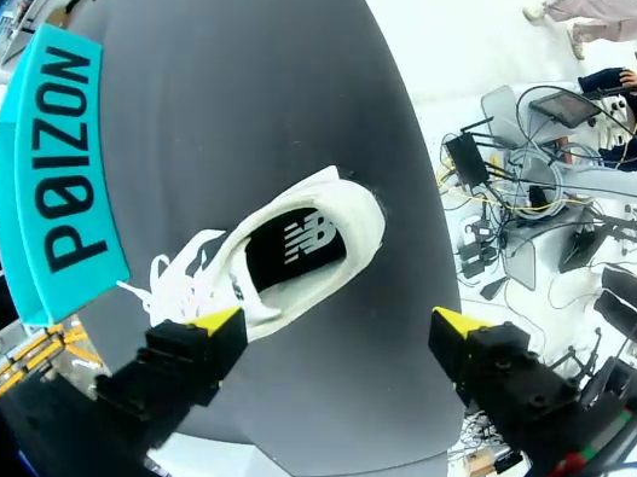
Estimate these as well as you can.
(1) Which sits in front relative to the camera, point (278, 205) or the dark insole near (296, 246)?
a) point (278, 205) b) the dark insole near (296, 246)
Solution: a) point (278, 205)
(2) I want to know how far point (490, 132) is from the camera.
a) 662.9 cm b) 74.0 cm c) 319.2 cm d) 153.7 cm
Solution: b) 74.0 cm
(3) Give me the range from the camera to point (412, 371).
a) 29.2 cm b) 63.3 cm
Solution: a) 29.2 cm
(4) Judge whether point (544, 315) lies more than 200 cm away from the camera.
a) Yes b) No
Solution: b) No
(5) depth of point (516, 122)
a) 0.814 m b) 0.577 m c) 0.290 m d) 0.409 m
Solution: b) 0.577 m
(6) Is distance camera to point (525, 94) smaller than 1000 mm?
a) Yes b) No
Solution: a) Yes
